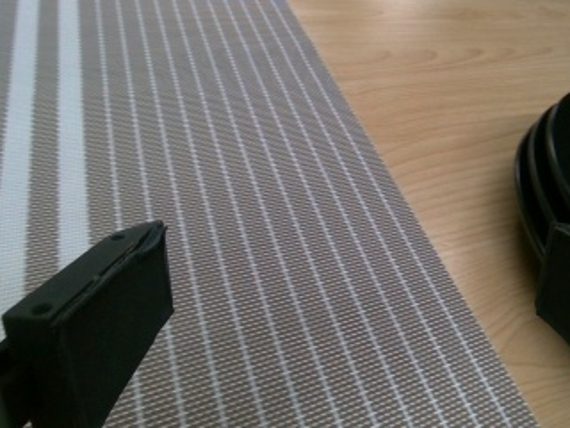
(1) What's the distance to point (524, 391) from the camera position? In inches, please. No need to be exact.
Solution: 6 in from the camera.
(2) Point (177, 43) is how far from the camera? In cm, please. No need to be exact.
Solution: Roughly 26 cm from the viewpoint.
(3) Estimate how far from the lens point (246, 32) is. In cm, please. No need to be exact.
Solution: About 28 cm from the camera.
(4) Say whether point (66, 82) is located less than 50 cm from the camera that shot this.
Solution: Yes
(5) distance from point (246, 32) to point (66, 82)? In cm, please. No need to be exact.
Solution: Close to 12 cm.
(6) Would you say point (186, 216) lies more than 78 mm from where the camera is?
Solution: Yes
